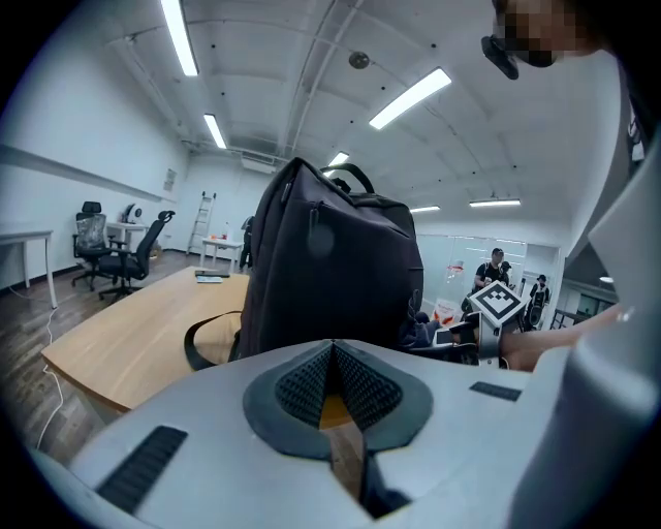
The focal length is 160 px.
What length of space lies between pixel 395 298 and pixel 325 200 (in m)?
0.172

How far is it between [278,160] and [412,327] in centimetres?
478.7

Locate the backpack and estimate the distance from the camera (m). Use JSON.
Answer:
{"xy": [331, 259], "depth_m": 0.177}

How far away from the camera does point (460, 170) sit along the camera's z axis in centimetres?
287.9

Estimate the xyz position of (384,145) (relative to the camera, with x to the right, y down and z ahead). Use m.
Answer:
(1.229, -2.731, 2.973)

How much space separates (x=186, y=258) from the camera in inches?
127.42

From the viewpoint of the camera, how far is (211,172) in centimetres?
348.7

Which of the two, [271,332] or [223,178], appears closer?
[271,332]

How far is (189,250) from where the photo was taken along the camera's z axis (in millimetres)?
3612

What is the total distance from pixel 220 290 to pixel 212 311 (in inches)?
7.08

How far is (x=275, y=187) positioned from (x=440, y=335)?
314 millimetres

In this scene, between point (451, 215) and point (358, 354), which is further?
point (451, 215)

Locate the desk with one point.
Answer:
(125, 332)

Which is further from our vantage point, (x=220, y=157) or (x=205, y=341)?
(x=220, y=157)

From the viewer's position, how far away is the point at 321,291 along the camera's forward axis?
0.173 metres

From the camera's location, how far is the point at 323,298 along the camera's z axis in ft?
0.571

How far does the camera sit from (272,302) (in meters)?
0.159

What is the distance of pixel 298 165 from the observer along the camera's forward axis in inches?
8.29

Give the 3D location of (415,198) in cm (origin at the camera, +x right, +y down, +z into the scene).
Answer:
(307.0, -236.9, 503.1)
